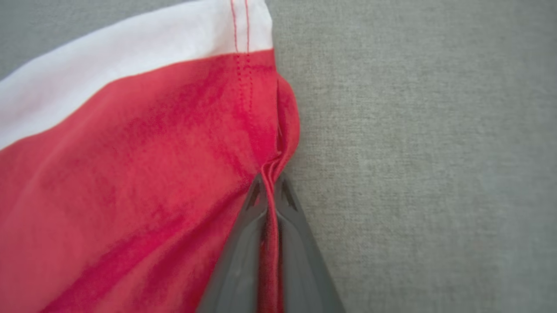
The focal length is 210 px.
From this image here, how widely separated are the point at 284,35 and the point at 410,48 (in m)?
0.07

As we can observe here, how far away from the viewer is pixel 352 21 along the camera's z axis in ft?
0.39

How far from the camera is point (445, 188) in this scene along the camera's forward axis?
9.3cm

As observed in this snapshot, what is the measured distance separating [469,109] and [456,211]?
0.168 ft

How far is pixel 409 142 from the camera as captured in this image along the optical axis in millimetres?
99

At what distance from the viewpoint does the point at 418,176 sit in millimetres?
95

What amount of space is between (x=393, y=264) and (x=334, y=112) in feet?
0.24

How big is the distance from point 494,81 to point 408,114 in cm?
5.2

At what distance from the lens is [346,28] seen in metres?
0.12

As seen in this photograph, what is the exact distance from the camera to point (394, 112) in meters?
0.10

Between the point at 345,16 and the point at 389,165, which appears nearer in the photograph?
the point at 389,165

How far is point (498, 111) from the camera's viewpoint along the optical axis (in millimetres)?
100

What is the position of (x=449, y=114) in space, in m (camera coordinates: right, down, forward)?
(0.083, -0.028, 0.101)

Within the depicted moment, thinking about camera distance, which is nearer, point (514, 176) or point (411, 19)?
point (514, 176)

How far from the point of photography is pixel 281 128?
0.10 metres

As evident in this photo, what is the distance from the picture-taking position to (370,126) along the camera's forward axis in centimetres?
10.2

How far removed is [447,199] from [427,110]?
4.3 cm

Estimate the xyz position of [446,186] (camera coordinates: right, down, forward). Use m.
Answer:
(0.075, 0.006, 0.094)

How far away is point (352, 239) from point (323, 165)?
0.115 feet

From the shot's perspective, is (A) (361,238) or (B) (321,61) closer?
(A) (361,238)

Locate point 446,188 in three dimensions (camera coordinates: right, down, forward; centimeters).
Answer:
(7.5, 0.7, 9.4)
